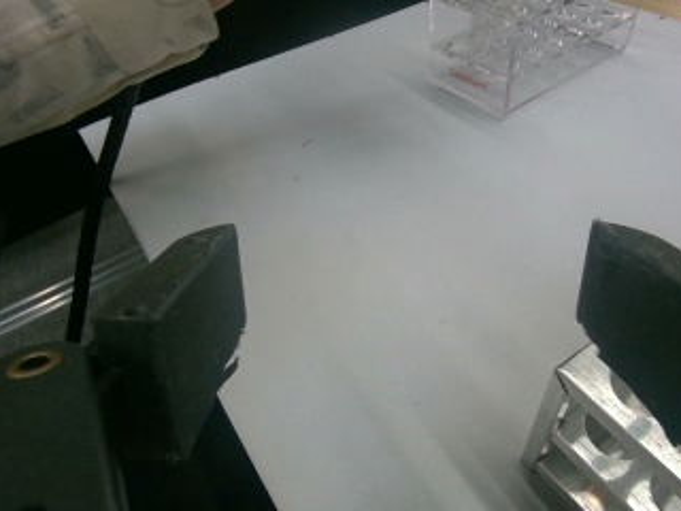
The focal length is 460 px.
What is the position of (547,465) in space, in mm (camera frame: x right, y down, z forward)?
(75, 76, 161)

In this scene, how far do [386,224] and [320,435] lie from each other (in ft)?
0.42

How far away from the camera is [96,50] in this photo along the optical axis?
25.1 cm

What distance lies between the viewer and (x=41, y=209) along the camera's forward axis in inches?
49.09

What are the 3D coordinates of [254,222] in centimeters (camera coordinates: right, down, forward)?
(-5.3, -2.1, 29.4)

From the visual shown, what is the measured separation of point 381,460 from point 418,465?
1.5 centimetres

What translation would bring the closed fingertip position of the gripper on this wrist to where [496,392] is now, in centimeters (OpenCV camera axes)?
(5.0, 5.4, 8.5)

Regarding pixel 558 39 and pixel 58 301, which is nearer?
pixel 558 39

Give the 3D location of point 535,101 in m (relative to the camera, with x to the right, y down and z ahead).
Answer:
(0.149, -0.118, 0.342)

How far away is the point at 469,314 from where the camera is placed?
226 millimetres

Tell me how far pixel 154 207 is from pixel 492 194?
221mm

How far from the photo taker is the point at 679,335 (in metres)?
0.07

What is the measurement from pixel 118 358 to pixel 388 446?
14.5cm

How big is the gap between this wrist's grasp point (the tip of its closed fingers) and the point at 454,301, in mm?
128

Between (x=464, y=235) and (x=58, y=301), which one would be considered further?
(x=58, y=301)

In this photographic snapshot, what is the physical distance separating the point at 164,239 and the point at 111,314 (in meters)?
0.24

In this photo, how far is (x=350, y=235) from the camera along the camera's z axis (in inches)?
10.81

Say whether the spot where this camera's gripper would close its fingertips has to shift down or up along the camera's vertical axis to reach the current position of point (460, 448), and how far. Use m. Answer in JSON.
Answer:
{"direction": "down", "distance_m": 0.072}

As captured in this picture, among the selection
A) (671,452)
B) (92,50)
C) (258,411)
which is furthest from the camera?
(92,50)

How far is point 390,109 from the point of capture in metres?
0.36

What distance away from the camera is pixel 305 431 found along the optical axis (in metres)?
0.20

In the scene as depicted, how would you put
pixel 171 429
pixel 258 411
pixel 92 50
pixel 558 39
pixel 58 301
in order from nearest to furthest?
pixel 171 429
pixel 258 411
pixel 92 50
pixel 558 39
pixel 58 301

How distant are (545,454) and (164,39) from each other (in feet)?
0.88

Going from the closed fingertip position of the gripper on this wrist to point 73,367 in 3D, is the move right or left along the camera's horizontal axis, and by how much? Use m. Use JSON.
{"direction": "left", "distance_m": 0.054}

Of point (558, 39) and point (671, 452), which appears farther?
point (558, 39)

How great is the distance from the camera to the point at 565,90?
0.35 m

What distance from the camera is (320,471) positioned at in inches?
7.35
